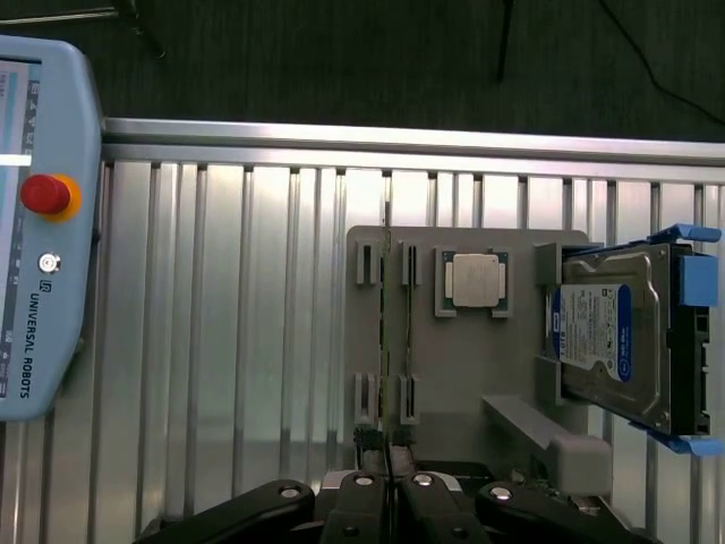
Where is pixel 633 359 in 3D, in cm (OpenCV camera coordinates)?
(15.9, 4.8, 25.8)

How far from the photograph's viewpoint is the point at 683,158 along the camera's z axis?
395 millimetres

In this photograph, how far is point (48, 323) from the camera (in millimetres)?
334

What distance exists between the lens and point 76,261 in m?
0.335

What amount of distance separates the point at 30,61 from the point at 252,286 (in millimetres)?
244

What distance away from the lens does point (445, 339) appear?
0.375 metres

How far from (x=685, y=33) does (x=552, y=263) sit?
1418mm

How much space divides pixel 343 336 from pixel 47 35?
4.487 ft

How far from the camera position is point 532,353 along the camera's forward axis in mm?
378

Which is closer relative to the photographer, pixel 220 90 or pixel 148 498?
pixel 148 498

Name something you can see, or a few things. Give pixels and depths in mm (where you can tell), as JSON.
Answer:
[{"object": "holder", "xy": [476, 375], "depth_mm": 376}, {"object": "red stop button", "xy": [44, 194], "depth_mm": 318}, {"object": "ram", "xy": [384, 329]}, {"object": "worktop", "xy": [225, 340], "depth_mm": 375}, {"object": "grey parts fixture", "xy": [453, 364], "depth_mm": 375}]

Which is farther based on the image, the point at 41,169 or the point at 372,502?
the point at 41,169

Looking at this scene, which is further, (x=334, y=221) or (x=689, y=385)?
(x=334, y=221)

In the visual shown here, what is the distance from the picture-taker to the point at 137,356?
37.2 cm

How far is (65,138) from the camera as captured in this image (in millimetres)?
339

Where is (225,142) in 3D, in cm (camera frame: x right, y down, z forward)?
(-11.7, -11.7, 38.5)

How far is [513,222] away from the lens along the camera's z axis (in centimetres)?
38.7

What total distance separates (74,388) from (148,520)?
12.7 centimetres
